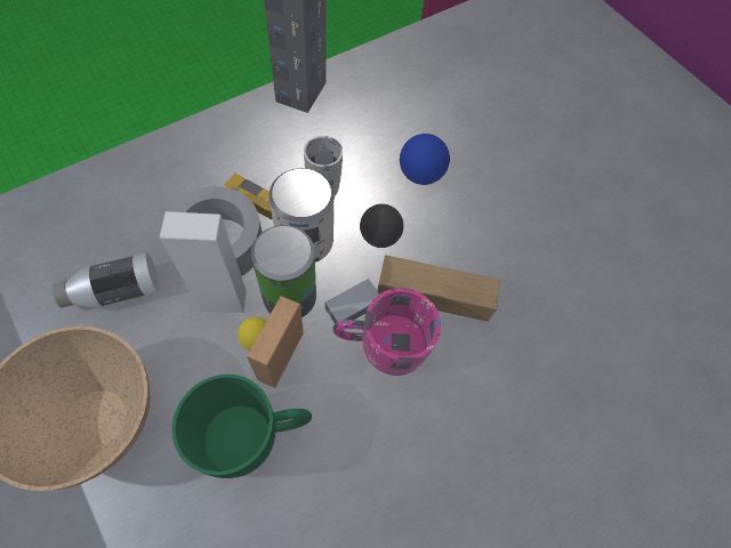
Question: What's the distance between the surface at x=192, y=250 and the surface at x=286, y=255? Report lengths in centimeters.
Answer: 9.3

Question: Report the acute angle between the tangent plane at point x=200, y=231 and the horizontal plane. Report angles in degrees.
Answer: 0

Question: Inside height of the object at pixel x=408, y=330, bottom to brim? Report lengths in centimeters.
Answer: 6.7

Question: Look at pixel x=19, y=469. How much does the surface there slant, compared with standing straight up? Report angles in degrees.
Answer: 20

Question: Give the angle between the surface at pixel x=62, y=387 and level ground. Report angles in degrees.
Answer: 51

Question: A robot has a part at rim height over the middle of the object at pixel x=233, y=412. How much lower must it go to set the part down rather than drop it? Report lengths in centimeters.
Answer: 9.2

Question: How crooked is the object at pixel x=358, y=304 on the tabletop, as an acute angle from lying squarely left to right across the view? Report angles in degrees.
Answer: 32

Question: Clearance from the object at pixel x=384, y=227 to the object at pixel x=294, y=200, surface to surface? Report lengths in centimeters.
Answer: 3.4

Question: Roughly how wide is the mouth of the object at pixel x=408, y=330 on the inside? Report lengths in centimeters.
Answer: 7.5

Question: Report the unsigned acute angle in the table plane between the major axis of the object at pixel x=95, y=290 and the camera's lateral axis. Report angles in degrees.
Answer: 18

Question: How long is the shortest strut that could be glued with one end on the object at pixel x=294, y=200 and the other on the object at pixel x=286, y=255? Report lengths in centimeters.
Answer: 1.3

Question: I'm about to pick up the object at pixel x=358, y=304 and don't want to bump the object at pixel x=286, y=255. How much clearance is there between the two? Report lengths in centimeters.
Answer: 1.3

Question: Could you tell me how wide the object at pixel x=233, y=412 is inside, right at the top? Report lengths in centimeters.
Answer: 8.6

